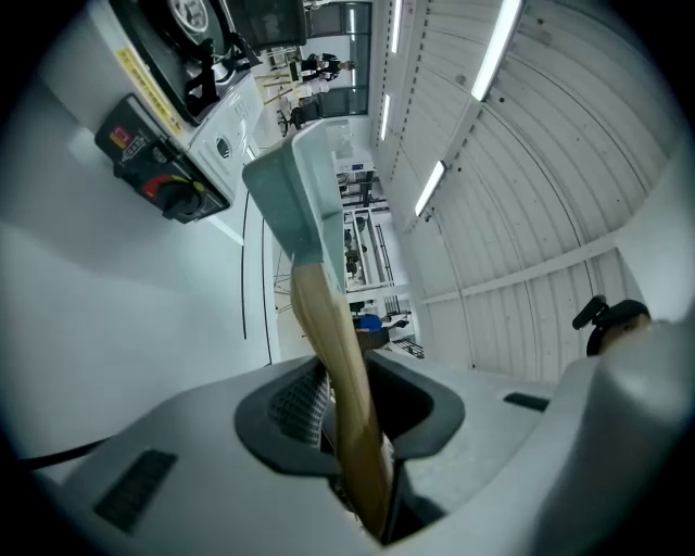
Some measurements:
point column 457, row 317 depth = 257 cm
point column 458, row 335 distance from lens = 256 cm
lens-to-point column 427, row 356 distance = 341 cm
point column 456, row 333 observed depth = 262 cm
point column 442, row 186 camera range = 239 cm
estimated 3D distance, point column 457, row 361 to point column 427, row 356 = 87 cm
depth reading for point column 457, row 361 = 261 cm
